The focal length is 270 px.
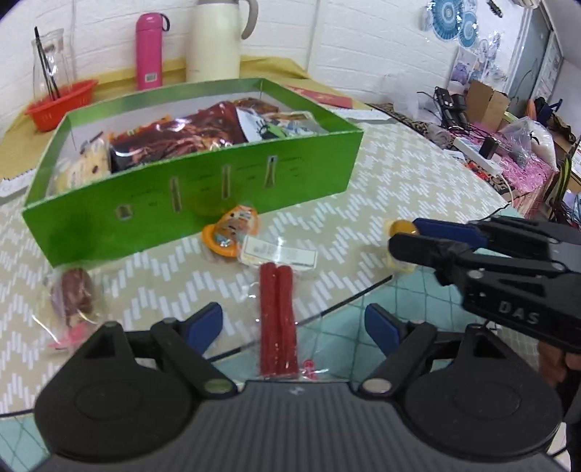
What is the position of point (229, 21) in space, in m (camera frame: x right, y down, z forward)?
(-0.155, -0.485, 0.435)

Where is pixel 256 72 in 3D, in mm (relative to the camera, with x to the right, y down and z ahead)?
(-119, -465, 633)

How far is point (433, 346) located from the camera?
0.267ft

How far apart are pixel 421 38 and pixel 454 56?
0.325 meters

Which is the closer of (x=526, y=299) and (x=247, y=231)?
(x=526, y=299)

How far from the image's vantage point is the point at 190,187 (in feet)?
0.561

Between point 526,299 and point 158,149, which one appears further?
point 158,149

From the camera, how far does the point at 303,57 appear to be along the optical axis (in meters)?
0.698

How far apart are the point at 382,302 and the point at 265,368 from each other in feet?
0.314

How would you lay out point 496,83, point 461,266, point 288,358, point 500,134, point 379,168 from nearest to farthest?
point 461,266 → point 288,358 → point 379,168 → point 500,134 → point 496,83

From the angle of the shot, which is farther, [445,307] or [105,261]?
[445,307]

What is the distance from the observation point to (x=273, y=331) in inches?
6.02

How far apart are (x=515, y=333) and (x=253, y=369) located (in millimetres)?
226

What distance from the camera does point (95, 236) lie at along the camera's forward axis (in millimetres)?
147

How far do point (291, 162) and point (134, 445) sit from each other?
204 millimetres

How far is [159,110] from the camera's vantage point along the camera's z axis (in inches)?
11.37

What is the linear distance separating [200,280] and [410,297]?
0.155 meters

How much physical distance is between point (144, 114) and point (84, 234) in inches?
8.56

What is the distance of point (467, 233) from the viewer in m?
0.159

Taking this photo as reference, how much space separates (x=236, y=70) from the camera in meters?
0.543

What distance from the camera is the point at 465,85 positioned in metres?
1.139

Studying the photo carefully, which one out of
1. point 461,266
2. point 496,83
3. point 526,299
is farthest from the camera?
point 496,83

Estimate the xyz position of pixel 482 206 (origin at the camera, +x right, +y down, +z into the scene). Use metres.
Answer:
(0.258, -0.049, 0.318)
